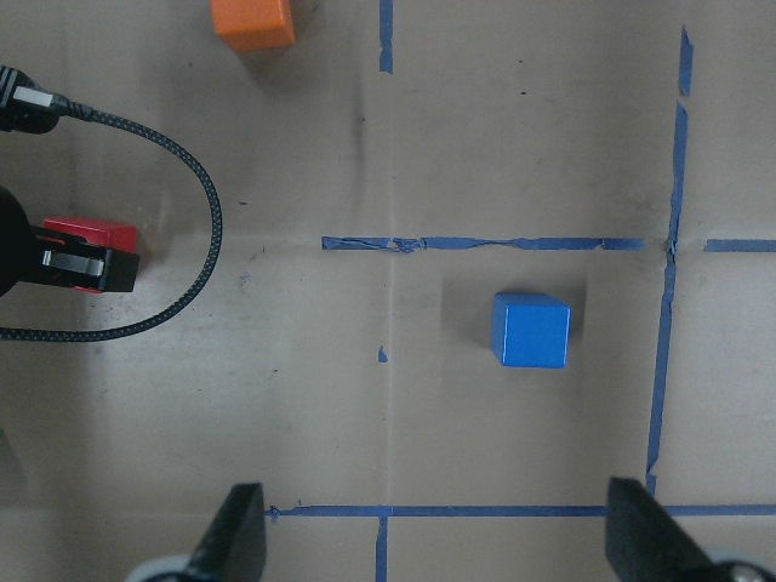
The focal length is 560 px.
Gripper needs to face the blue block. What's the shift across and up/down in mm? 91 right / 6 up
gripper pushed 100 mm where it points... still short of the blue block? Yep.
